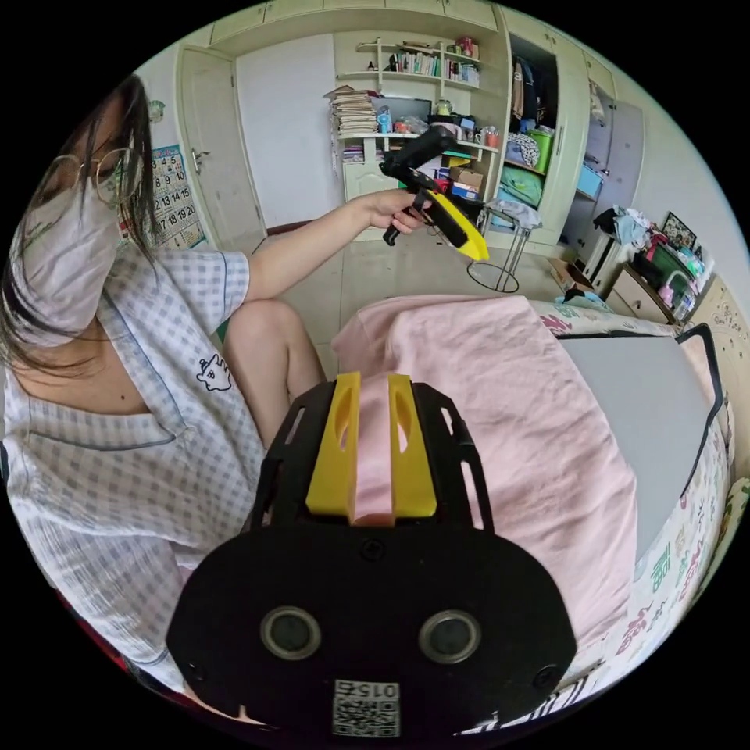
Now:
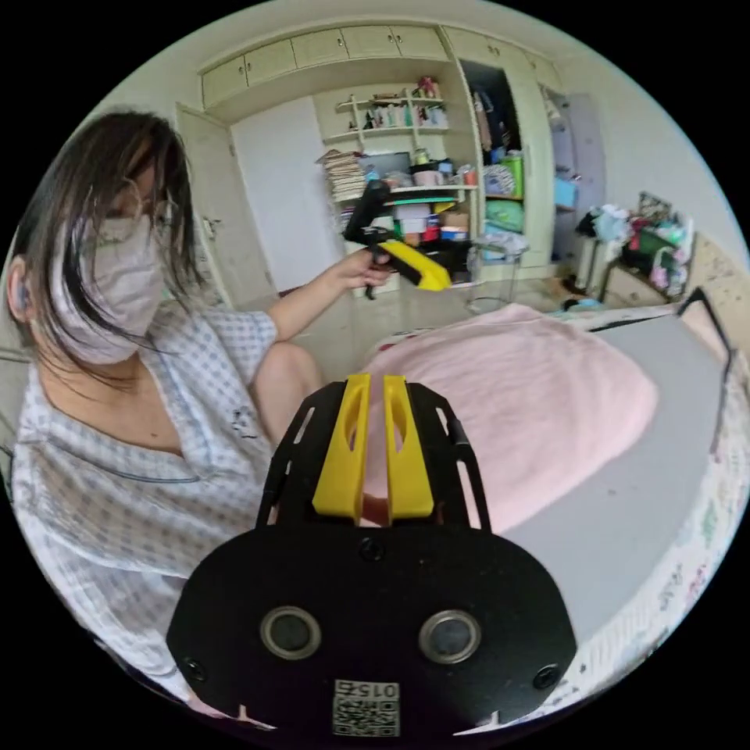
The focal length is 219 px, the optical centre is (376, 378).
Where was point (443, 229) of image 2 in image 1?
[454, 184]
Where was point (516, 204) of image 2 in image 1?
[537, 178]
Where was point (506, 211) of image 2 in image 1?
[524, 182]
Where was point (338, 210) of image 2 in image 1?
[341, 147]
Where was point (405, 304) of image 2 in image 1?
[402, 254]
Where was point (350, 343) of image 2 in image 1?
[336, 291]
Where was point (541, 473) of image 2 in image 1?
[507, 503]
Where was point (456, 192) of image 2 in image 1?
[475, 150]
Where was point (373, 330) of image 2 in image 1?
[361, 280]
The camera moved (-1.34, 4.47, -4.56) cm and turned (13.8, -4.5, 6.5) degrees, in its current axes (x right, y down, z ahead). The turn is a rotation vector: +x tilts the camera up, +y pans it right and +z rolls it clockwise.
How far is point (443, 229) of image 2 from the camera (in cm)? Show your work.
Same point in image 1: (454, 184)
Lens distortion: too large to triangulate
Depth ≈ 168.2 cm
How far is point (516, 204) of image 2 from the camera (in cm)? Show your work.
Same point in image 1: (537, 178)
Lens distortion: too large to triangulate
Depth ≈ 142.7 cm
